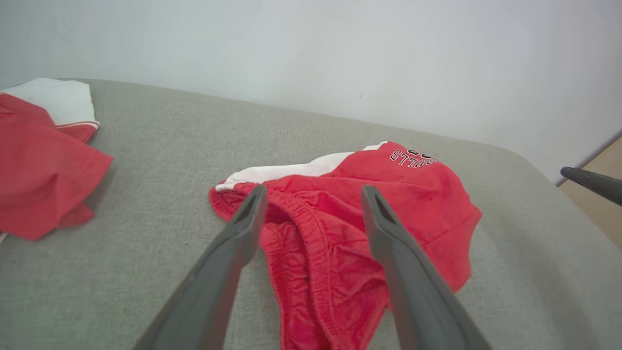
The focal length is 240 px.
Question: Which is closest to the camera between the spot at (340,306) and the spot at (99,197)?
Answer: The spot at (340,306)

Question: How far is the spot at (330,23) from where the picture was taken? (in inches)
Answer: 17.5 inches

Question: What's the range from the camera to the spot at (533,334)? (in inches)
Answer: 8.9 inches

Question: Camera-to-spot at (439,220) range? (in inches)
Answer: 8.5 inches

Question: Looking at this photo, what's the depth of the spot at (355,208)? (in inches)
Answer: 7.7 inches

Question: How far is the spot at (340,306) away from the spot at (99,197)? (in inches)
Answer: 8.5 inches

